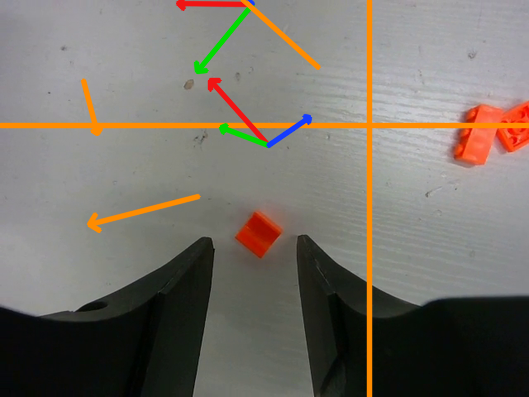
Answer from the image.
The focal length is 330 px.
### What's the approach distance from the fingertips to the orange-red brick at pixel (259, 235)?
0.5 centimeters

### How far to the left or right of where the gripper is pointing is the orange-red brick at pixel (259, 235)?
right: 0.2 centimeters

